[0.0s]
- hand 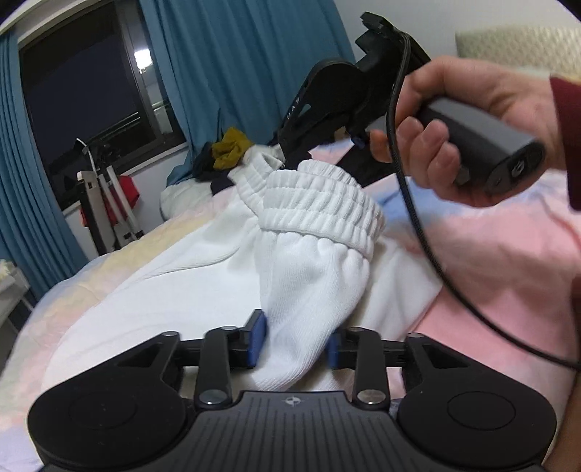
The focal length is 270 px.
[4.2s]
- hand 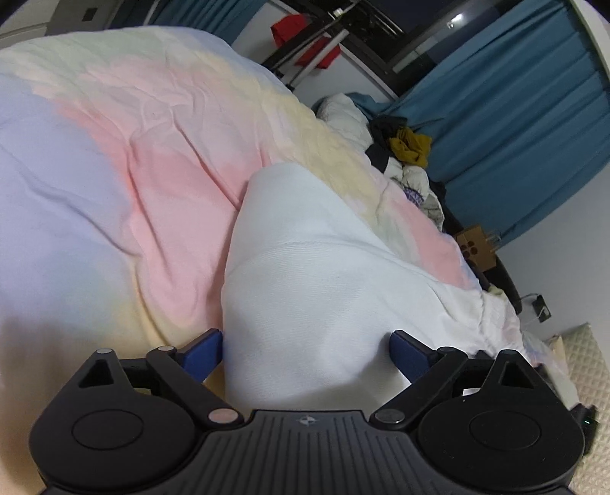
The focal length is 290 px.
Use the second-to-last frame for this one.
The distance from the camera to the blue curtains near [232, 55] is 141 centimetres.
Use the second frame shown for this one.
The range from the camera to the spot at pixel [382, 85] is 140 centimetres.
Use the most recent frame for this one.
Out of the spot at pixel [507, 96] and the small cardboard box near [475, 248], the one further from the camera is the small cardboard box near [475, 248].
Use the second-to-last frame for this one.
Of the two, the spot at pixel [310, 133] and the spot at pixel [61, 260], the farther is the spot at pixel [61, 260].
